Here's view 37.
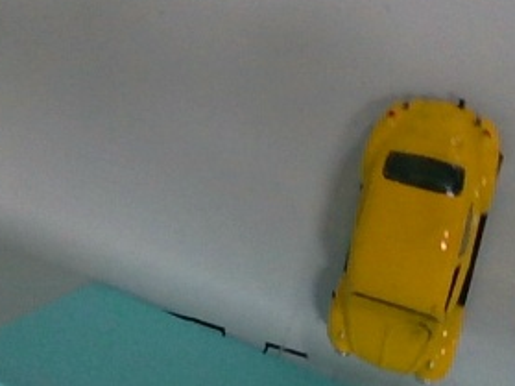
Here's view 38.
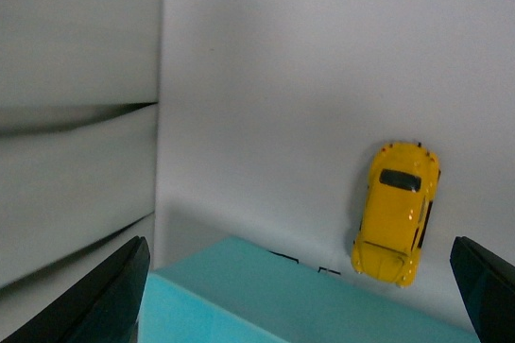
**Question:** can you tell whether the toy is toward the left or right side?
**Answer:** right

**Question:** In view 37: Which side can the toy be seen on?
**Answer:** right

